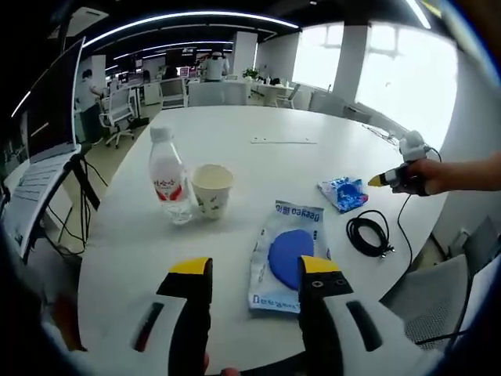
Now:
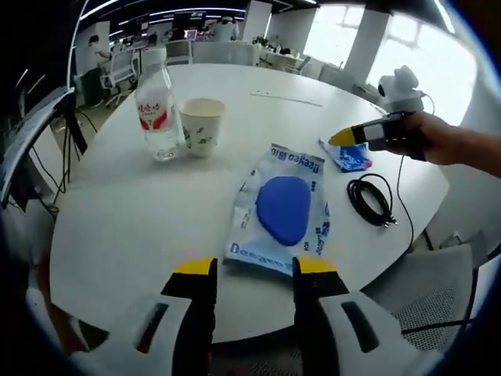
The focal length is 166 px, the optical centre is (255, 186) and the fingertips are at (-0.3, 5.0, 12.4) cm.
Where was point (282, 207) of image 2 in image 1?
[291, 260]
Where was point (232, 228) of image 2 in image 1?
[251, 283]
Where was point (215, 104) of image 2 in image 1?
[224, 173]
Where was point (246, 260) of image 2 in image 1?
[266, 308]
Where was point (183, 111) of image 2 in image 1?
[195, 182]
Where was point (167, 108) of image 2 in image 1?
[181, 182]
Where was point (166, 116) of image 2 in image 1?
[181, 189]
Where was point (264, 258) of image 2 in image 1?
[280, 303]
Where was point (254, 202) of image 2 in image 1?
[267, 258]
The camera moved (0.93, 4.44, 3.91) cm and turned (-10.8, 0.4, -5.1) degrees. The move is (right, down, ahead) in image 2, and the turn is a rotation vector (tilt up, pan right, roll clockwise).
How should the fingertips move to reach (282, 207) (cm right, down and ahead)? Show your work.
Match in image 1: (291, 260)
Lens distortion: too large to triangulate
Depth by eye ~ 21.3 cm
Right of the camera = (x - centre x) * depth / focal length = (282 - 255) * 21.3 / 166 = 3.5 cm
Down from the camera = (y - centre y) * depth / focal length = (207 - 186) * 21.3 / 166 = 2.7 cm
Offset = (right, down, depth) - fingertips = (3.5, 2.7, 21.3) - (-0.3, 5.0, 12.4) = (3.8, -2.3, 8.9) cm
Between the fingers? no
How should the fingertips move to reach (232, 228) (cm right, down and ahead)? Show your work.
Match in image 1: (251, 283)
Lens distortion: too large to triangulate
Depth by eye ~ 18.3 cm
Right of the camera ~ -2.7 cm
Down from the camera ~ 4.7 cm
Offset = (right, down, depth) - fingertips = (-2.7, 4.7, 18.3) - (-0.3, 5.0, 12.4) = (-2.4, -0.3, 5.9) cm
Between the fingers? no
